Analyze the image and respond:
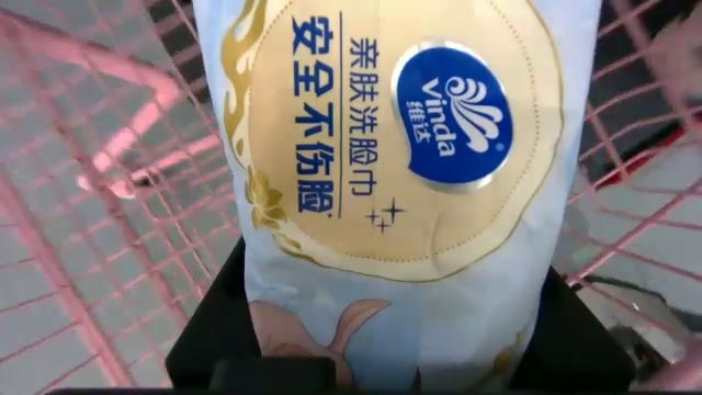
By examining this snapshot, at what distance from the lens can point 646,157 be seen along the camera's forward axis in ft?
1.13

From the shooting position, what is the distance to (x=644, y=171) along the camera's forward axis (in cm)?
34.7

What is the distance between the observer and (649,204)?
35.7 cm

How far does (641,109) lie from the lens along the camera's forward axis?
1.142ft

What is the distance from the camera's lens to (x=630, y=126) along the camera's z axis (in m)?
0.34

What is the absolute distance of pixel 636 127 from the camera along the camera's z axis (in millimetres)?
346
